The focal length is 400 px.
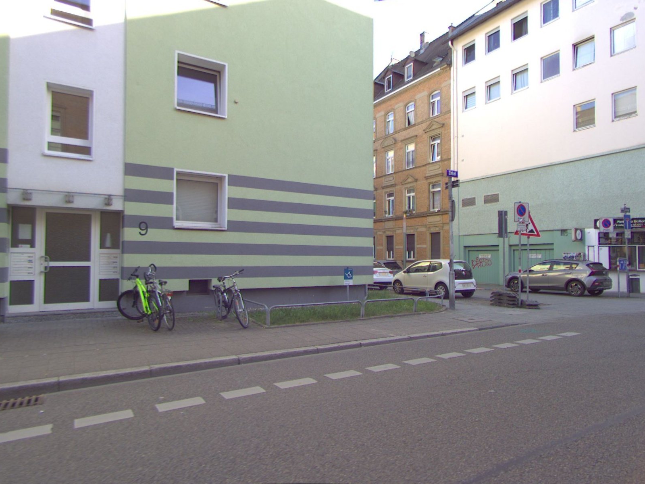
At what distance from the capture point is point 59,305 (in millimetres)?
8322

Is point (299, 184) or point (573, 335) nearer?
point (573, 335)

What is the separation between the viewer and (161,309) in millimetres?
7581

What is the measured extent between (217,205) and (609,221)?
18.3 m

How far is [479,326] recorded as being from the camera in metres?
8.91

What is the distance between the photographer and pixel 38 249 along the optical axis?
26.7ft

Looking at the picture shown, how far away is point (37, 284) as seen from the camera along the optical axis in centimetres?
810

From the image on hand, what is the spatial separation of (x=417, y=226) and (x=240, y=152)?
21141mm

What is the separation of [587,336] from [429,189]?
22093mm

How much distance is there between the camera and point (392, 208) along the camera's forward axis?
31581 mm

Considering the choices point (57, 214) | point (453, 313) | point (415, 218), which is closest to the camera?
point (57, 214)

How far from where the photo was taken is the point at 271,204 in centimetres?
1062

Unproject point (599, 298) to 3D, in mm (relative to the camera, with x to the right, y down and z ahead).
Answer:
(9915, 1941, 14609)

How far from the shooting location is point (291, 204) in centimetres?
1094

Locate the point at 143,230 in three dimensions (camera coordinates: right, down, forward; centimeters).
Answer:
(-400, -25, 873)

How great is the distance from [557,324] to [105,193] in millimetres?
10335

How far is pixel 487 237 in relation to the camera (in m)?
24.5

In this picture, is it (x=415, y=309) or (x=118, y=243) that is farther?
(x=415, y=309)

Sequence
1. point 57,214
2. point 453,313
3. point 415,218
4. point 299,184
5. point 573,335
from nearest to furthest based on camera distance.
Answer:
point 573,335, point 57,214, point 453,313, point 299,184, point 415,218

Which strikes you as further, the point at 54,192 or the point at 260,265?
the point at 260,265

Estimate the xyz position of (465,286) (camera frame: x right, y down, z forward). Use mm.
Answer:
(5480, 1633, 15506)

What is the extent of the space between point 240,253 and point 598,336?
7.78m

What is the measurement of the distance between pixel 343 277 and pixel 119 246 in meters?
5.79
